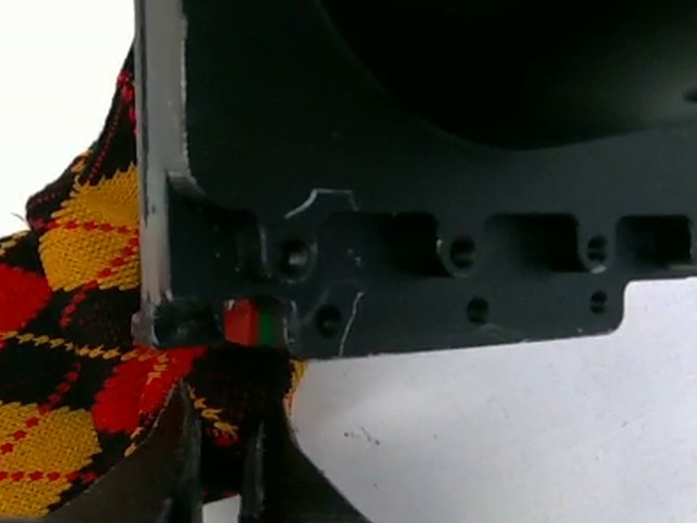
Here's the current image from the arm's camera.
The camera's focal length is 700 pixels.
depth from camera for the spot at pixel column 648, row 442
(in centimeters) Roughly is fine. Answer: 20 cm.
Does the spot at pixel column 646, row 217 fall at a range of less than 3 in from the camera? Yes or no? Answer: No.
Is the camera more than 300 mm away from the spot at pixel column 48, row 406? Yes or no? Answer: No.
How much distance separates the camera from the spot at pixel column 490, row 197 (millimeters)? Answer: 75 mm.
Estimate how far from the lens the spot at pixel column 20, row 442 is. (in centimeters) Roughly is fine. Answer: 14 cm.
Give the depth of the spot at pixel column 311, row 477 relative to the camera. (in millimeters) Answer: 92 mm.
